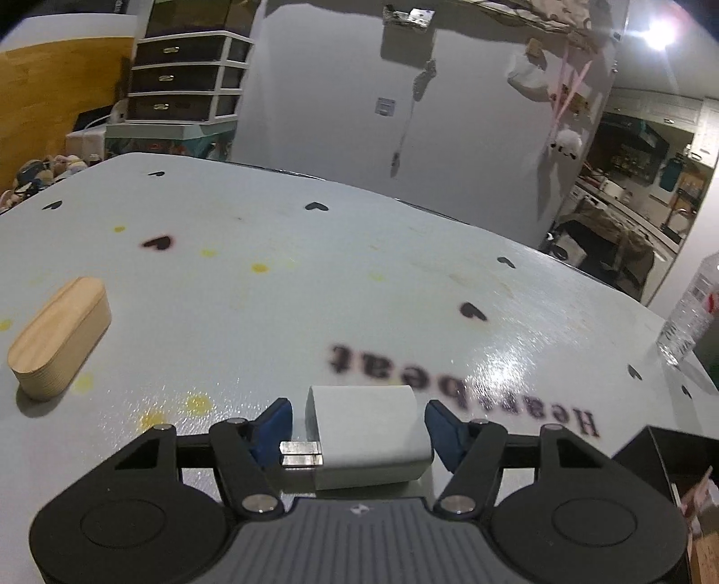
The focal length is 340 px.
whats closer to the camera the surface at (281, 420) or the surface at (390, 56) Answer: surface at (281, 420)
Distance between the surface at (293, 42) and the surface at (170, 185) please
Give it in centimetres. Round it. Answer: 79
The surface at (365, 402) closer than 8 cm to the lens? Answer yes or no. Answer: no
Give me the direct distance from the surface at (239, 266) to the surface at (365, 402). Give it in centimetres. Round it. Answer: 17
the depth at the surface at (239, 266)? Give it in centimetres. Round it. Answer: 25
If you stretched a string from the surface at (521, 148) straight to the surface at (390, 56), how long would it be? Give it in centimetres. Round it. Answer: 49
